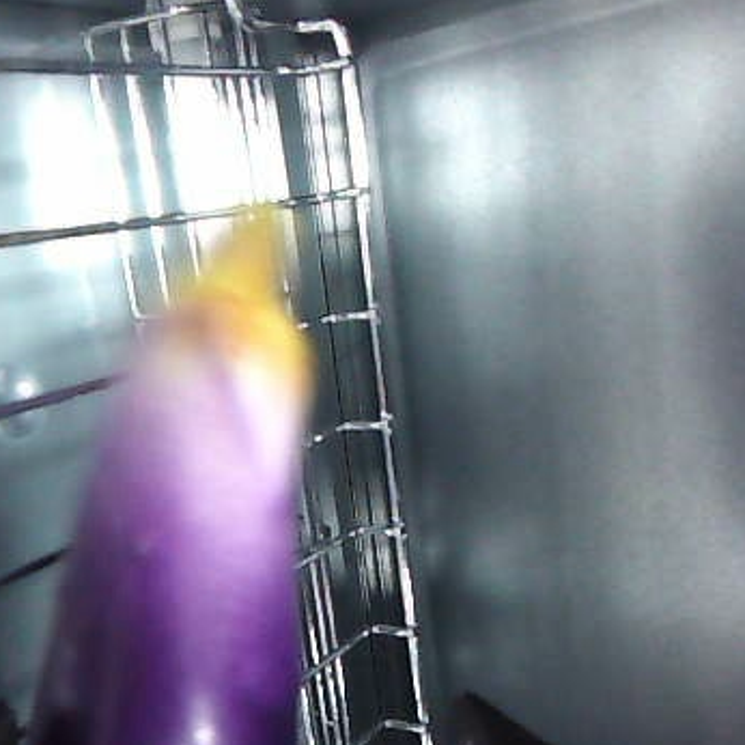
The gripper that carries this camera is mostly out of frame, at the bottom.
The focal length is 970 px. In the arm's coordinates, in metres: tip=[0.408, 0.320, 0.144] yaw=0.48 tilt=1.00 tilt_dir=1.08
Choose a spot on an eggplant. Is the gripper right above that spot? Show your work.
Eggplant: pixel (175, 715)
Where the gripper would land: (240, 729)
Gap right in the picture ≈ -0.014 m
Gap up in the picture ≈ 0.003 m
Picture right, in the arm's axes = (cos(yaw), sin(yaw)) = (cos(0.48), sin(0.48)) = (0.887, 0.462)
Picture up, in the arm's axes = (-sin(yaw), cos(yaw)) = (-0.462, 0.887)
Move = gap right × picture right + gap up × picture up = -0.014 × (0.887, 0.462) + 0.003 × (-0.462, 0.887) = (-0.014, -0.004) m
Target = tip + move = (0.408, 0.320) + (-0.014, -0.004) = (0.394, 0.316) m
Length of the move = √((-0.014)² + (-0.004)²) = 0.015 m
Lined up (within 0.02 m)? 0.015 < 0.02, so yes
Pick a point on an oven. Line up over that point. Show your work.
Oven: pixel (580, 373)
Where the gripper would land: (240, 729)
Gap right in the picture ≈ 0.148 m
Gap up in the picture ≈ 0.078 m
Picture right, in the arm's axes = (cos(yaw), sin(yaw)) = (cos(0.48), sin(0.48)) = (0.887, 0.462)
Picture up, in the arm's axes = (-sin(yaw), cos(yaw)) = (-0.462, 0.887)
Move = gap right × picture right + gap up × picture up = 0.148 × (0.887, 0.462) + 0.078 × (-0.462, 0.887) = (0.095, 0.138) m
Target = tip + move = (0.408, 0.320) + (0.095, 0.138) = (0.503, 0.458) m
Length of the move = √(0.095² + 0.138²) = 0.168 m
Lined up to begin with (within 0.02 m)? 0.168 ≥ 0.02, so no
